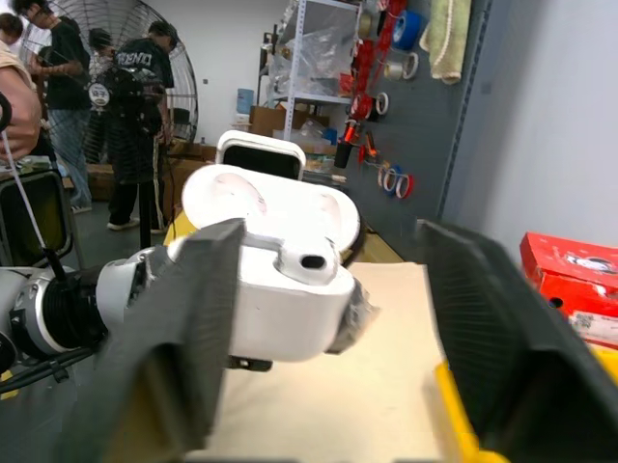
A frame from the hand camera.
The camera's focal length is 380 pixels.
**The spot at pixel 242,149 closer than 10 centimeters to the lens?**
no

**In this picture, how far from the camera is the spot at pixel 15,332?**
26.7 centimeters

**Identify the one closer to the camera: the spot at pixel 563,270 or the spot at pixel 429,230.**
the spot at pixel 429,230

